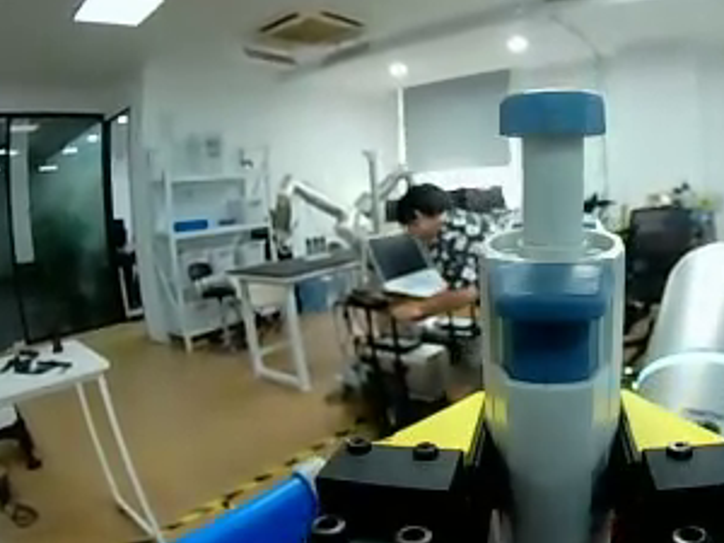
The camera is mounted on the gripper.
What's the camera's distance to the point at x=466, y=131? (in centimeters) 581.9 cm or so.
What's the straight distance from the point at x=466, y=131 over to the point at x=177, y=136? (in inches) That's roughly 130.7 in.
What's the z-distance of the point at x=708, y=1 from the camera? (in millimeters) Maybe 2806 mm.
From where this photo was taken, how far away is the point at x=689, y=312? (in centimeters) About 25.9 cm.
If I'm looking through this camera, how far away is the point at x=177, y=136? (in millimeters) Depth: 4728 mm.
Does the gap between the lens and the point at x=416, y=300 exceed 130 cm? Yes
